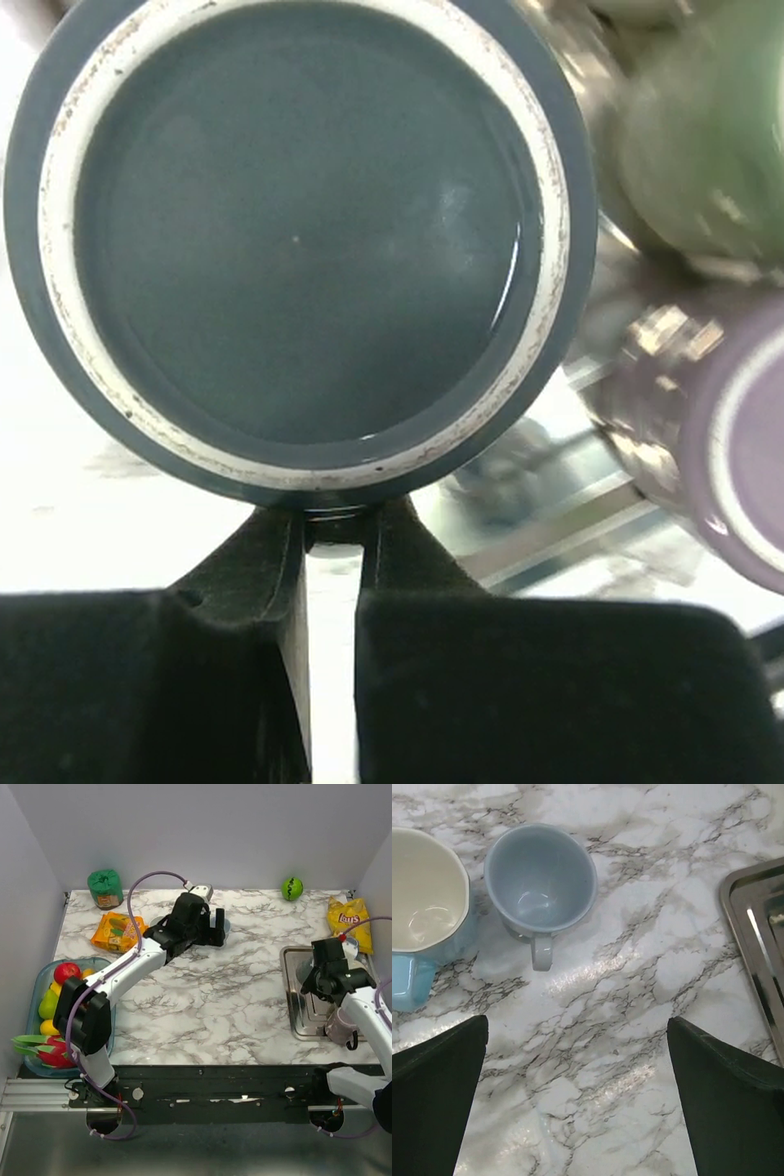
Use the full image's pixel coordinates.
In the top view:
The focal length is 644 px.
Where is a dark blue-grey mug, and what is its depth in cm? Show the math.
Position in the image: (294, 229)
Endpoints: (9, 254), (593, 254)
Size in the image = 593 - 9 = 584 px
Actual size ≈ 8.6 cm
Depth = focal length * actual size / size in the image = 644 * 8.6 / 584 = 9.5 cm
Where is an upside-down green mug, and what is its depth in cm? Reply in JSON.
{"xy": [776, 133], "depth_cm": 13.6}
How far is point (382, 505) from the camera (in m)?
0.112
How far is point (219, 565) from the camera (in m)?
0.088
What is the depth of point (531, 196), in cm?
9.6
